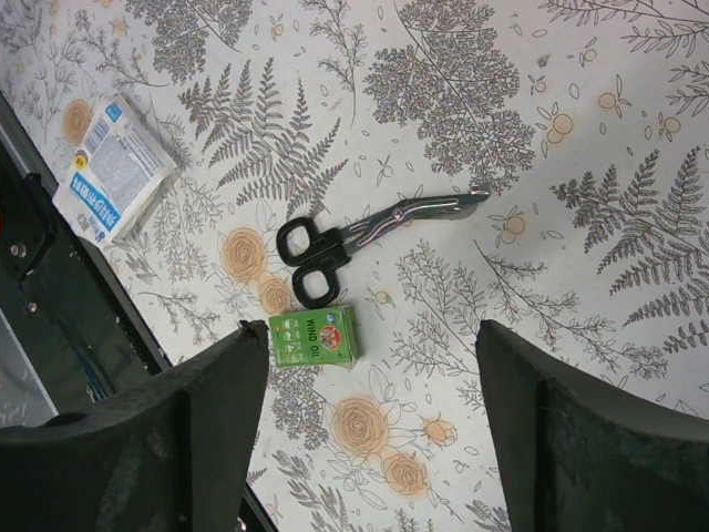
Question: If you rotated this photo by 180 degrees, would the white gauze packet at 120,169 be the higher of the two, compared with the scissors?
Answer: no

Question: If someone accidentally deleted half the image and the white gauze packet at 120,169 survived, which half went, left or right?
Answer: right

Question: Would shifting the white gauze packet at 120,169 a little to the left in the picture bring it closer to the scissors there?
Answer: no

